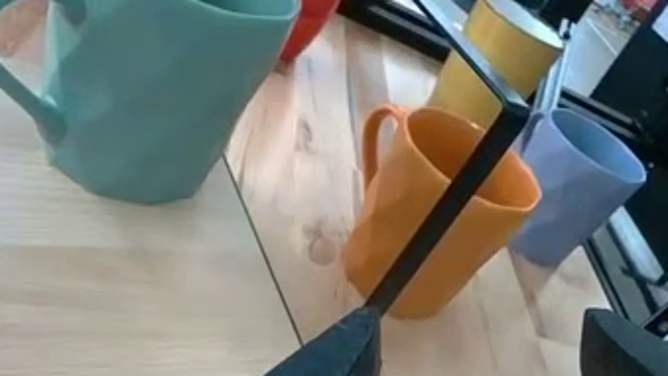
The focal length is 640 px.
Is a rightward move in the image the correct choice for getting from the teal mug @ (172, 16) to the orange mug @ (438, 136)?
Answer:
yes
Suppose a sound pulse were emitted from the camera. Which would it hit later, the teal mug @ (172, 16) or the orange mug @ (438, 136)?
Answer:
the orange mug
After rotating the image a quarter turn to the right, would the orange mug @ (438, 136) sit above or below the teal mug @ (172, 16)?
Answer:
below
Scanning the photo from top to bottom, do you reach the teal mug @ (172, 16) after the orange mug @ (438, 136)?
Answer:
no
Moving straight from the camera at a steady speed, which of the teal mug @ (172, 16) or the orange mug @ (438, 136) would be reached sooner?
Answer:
the teal mug
